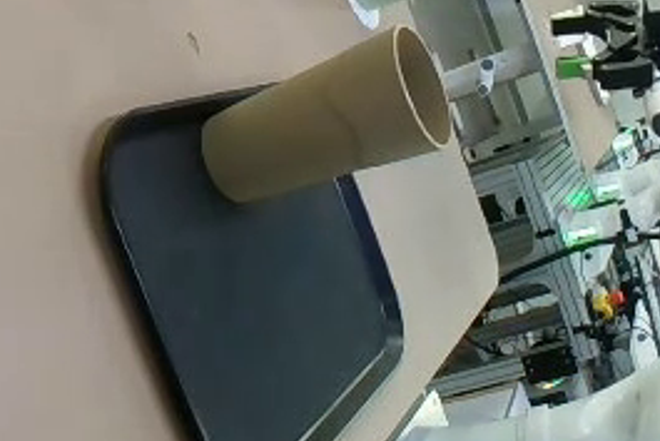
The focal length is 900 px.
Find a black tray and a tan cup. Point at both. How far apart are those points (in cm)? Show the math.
Black tray: pixel (270, 302), depth ≈ 64.1 cm
Tan cup: pixel (369, 108), depth ≈ 54.9 cm
Gap across the image ≈ 14.6 cm
Depth gap = 64.1 - 54.9 = 9.2 cm
Distance = √(gap across the image² + depth gap²) = √(14.6² + 9.2²) = 17.3 cm
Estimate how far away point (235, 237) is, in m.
0.624
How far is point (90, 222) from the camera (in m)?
0.488
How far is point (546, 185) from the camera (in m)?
2.525
